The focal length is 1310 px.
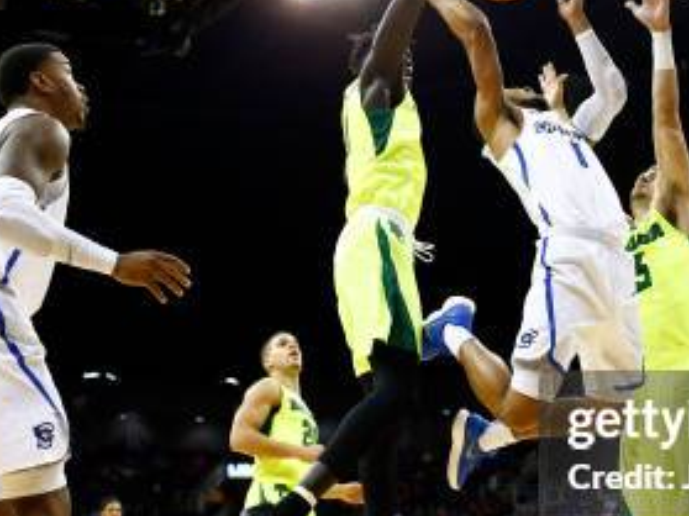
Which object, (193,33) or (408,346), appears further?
(193,33)

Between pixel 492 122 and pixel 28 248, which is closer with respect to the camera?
pixel 28 248

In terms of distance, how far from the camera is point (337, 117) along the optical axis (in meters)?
21.5

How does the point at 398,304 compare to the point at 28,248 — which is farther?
the point at 398,304

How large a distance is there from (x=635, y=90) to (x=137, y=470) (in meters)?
15.5

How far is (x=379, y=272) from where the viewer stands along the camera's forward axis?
4.93 metres

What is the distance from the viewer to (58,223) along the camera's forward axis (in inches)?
150

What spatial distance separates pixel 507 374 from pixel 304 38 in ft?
50.4

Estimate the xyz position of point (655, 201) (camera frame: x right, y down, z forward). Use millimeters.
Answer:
(1289, -236, 5378)

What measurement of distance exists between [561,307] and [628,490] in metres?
0.79

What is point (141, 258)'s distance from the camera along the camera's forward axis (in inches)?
144

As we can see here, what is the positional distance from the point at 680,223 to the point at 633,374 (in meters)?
0.82

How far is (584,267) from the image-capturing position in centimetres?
480

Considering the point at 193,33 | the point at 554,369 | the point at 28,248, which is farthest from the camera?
the point at 193,33

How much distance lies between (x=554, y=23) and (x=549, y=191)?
16.6 m

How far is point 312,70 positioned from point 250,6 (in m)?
2.19

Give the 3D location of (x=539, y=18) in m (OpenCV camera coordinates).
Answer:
(3.13, -3.84, 20.95)

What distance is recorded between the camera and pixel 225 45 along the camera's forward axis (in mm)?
20085

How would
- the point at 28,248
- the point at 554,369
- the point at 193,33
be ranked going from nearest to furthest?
the point at 28,248 → the point at 554,369 → the point at 193,33

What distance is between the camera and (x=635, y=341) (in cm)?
478

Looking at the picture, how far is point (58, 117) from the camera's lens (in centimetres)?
425

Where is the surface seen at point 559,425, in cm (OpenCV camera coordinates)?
(86, 67, 519)

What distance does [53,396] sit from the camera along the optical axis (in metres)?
3.63
